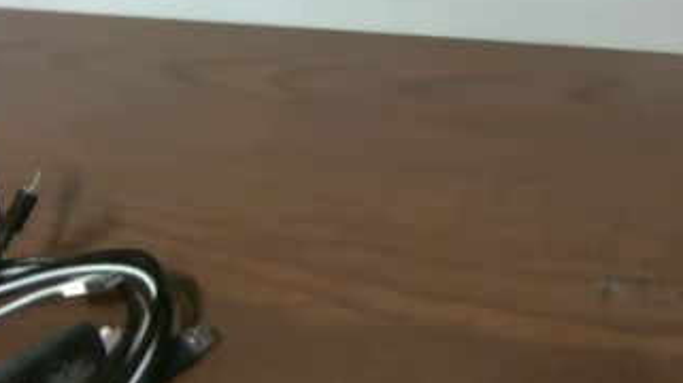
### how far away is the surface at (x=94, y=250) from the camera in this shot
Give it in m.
0.41

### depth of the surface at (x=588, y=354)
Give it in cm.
31

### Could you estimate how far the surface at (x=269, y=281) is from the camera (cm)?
37

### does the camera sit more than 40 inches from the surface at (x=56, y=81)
No

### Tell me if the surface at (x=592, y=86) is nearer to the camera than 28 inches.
Yes

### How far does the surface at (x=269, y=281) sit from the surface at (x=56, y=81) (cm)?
32

